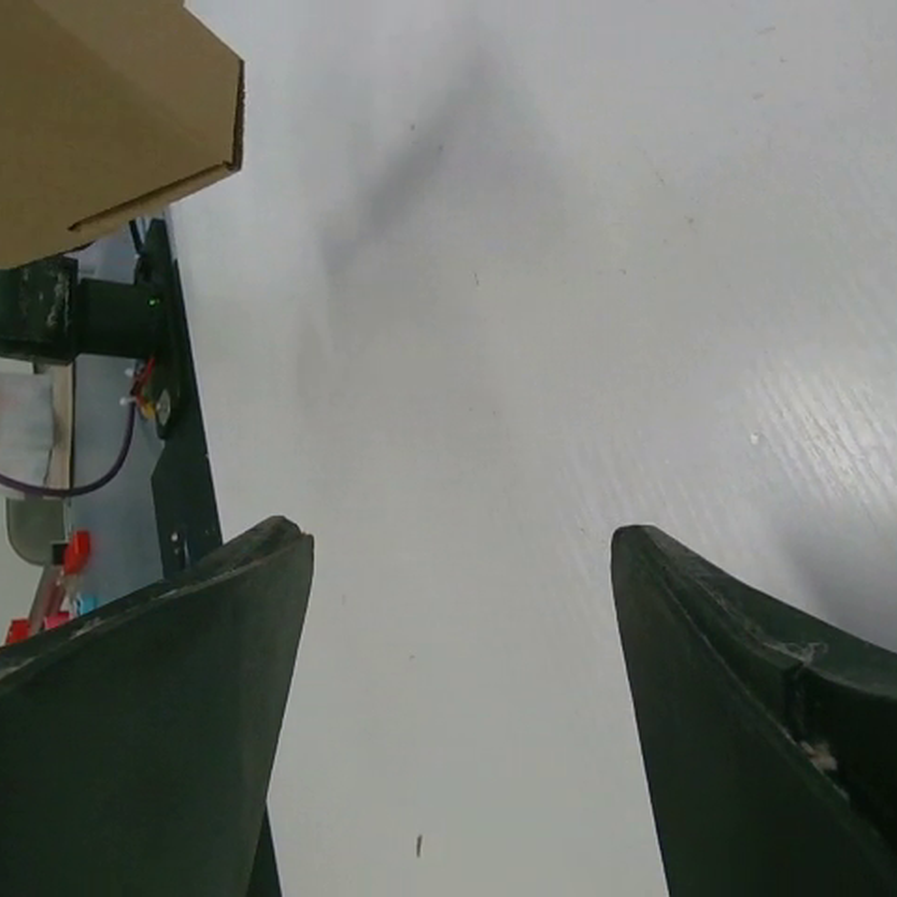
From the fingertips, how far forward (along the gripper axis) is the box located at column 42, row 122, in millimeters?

around 149 mm

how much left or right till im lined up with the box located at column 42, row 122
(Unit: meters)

left 0.137 m

